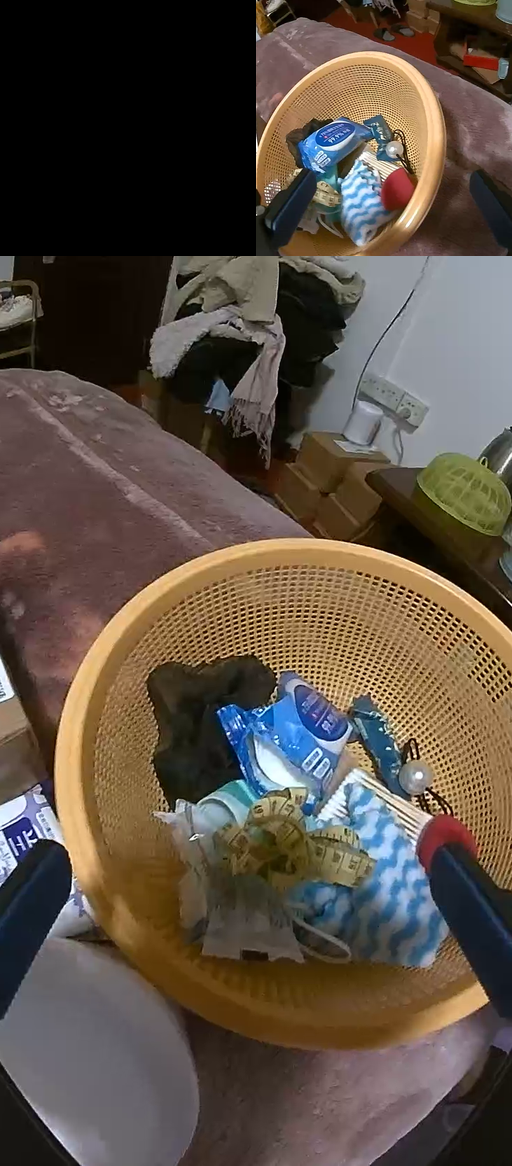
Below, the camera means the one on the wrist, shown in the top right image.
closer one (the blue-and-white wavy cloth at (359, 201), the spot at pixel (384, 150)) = blue-and-white wavy cloth at (359, 201)
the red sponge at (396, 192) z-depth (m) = 0.19
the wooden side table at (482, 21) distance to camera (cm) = 56
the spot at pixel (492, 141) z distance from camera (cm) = 24
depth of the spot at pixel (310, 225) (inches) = 8
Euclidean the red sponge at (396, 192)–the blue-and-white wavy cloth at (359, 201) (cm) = 4
